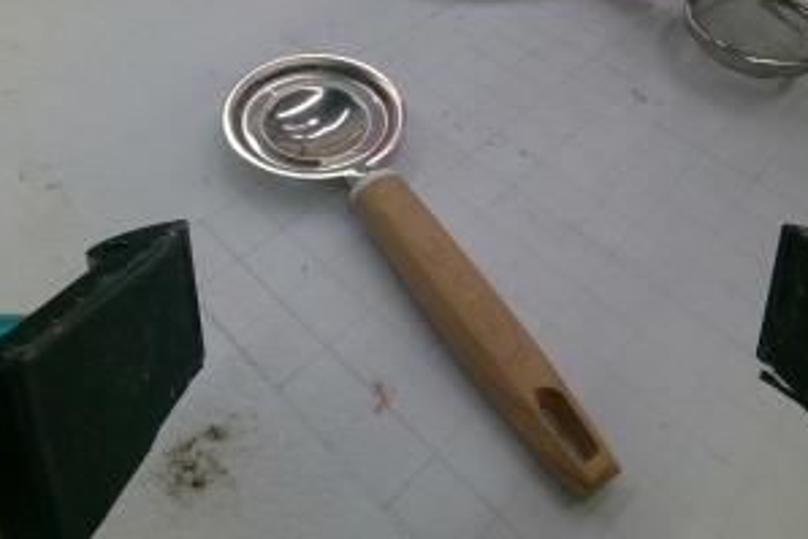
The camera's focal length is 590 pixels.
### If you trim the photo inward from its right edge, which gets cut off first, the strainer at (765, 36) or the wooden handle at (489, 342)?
the strainer

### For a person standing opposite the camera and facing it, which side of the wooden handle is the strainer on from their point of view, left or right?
left

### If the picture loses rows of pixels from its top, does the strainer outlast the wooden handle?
no

